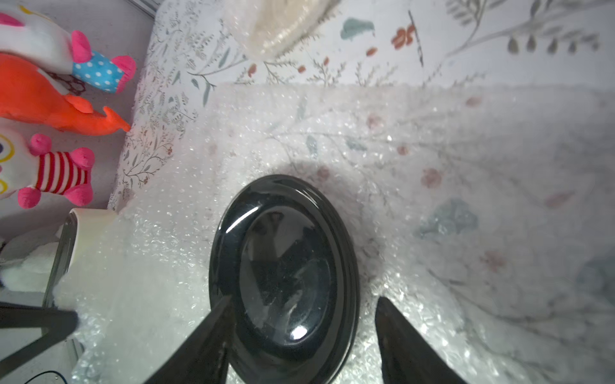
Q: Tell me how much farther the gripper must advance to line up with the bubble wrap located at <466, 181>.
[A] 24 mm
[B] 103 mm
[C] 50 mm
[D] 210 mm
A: [C] 50 mm
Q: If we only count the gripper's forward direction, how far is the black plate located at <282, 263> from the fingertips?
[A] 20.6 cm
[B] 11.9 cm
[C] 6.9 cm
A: [C] 6.9 cm
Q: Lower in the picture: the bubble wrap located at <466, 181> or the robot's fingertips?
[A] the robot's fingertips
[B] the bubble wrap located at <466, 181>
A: [A] the robot's fingertips
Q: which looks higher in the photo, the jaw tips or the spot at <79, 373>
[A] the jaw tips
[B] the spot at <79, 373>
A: [A] the jaw tips
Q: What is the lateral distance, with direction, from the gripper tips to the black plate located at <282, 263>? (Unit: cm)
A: Left by 1.9 cm.
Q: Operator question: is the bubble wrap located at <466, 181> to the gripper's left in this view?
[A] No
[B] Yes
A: [A] No
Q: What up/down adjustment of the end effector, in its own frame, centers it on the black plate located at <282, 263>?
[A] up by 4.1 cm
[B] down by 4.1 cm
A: [B] down by 4.1 cm
